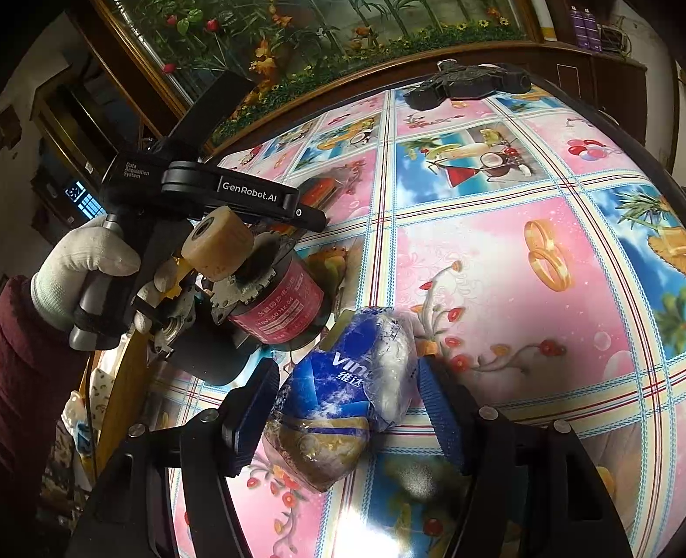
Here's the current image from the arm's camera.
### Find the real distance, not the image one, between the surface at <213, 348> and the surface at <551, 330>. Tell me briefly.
Around 192 mm.

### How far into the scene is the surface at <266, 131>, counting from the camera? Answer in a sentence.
It's roughly 1180 mm from the lens.

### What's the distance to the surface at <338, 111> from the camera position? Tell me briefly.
Roughly 485 mm from the viewpoint.

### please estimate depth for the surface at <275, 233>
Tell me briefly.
Estimated at 152 mm.

